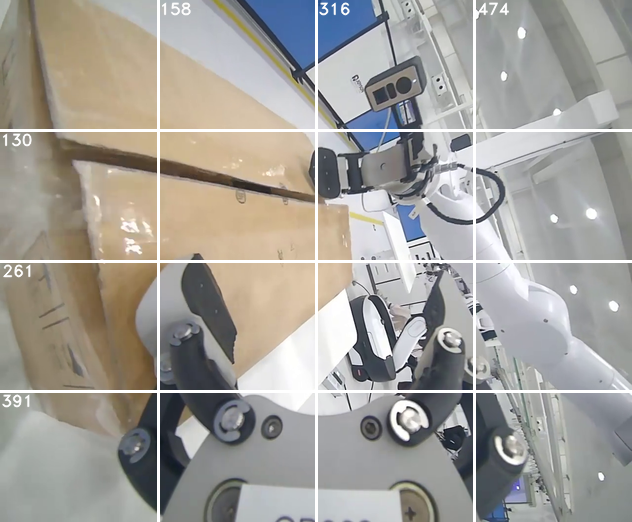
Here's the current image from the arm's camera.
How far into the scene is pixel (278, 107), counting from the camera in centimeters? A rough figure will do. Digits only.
213
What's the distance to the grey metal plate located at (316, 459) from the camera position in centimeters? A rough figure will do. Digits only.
5
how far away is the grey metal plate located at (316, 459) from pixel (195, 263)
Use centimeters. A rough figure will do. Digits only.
8
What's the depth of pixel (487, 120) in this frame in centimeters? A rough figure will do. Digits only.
518
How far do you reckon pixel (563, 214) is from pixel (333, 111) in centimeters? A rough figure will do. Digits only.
560
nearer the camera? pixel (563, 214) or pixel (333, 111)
pixel (333, 111)
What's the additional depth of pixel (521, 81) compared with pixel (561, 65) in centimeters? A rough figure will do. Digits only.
93
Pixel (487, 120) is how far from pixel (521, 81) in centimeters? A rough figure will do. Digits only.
94
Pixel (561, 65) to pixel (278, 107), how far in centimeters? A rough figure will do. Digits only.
526
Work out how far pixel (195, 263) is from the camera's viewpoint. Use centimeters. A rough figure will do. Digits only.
10
